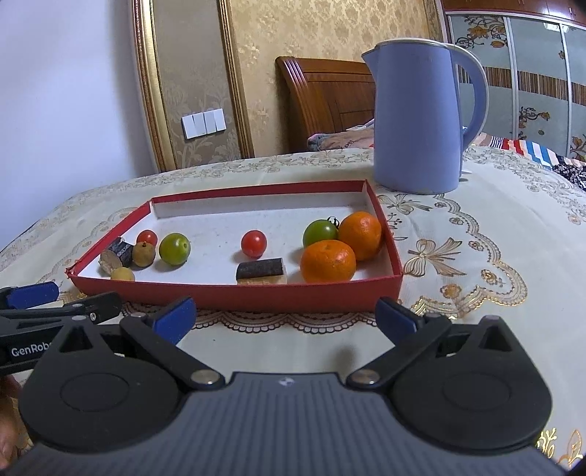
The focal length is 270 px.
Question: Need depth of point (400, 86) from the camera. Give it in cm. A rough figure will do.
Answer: 32 cm.

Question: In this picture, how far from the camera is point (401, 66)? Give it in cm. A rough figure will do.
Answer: 30 cm.

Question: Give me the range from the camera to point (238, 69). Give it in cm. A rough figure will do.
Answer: 97 cm.

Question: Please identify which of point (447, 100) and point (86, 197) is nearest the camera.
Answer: Point (447, 100).

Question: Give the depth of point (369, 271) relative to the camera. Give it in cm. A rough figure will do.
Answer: 22 cm.

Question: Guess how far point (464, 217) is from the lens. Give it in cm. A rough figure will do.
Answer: 28 cm.

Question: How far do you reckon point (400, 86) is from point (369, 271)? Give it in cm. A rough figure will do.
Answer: 27 cm.

